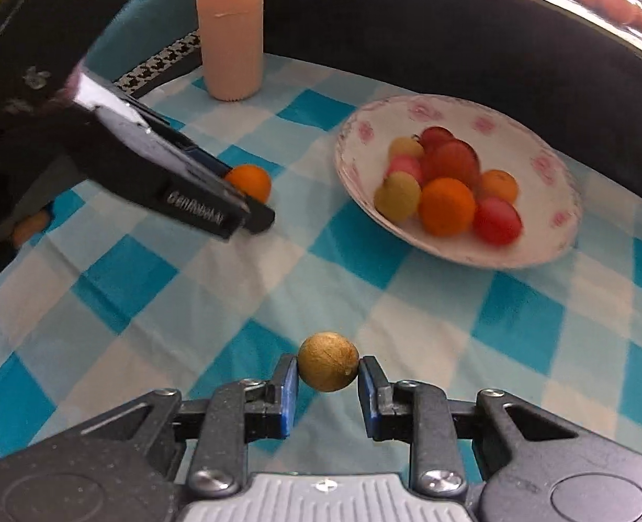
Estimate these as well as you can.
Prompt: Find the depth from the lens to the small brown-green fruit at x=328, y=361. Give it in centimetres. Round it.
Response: 13 cm

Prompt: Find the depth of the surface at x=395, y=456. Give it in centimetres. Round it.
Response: 16 cm

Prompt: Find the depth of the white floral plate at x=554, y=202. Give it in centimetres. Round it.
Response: 24 cm

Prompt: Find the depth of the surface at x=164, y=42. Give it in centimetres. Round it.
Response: 32 cm

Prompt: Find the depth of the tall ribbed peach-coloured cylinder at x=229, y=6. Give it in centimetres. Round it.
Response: 26 cm

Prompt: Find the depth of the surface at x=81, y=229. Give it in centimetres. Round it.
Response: 24 cm

